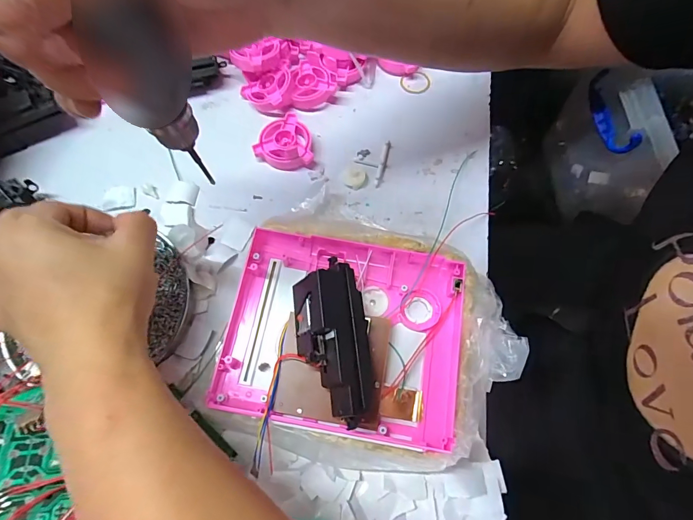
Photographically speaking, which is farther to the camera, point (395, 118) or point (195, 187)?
point (395, 118)

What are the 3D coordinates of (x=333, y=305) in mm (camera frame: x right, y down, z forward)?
(-9, 30, 247)

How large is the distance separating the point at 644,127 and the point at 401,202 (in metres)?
0.412

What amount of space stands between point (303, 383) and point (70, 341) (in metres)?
0.136

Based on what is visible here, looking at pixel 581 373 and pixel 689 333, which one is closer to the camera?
pixel 689 333

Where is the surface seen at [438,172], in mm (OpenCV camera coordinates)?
(88, -83, 367)

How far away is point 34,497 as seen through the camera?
22.1 cm

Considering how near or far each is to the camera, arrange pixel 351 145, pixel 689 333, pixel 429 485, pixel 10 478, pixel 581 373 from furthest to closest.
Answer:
pixel 351 145, pixel 581 373, pixel 429 485, pixel 10 478, pixel 689 333

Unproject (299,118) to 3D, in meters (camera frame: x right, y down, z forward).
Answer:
(-0.046, -0.140, 0.378)

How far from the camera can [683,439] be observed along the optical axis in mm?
189

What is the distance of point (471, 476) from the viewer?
0.272 metres

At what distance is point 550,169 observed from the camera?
87.2 cm

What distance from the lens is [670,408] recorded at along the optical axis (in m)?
0.197

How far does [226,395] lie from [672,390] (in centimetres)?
25.8

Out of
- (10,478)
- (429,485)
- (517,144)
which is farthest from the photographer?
(517,144)

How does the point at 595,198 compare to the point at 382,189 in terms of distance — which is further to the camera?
the point at 595,198

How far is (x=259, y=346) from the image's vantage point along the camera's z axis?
0.279 m

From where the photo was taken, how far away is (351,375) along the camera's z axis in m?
0.236

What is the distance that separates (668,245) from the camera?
208mm

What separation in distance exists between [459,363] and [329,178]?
0.659 feet

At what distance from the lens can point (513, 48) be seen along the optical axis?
268 millimetres

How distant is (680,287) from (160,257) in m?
0.349

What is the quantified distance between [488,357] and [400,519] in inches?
5.05
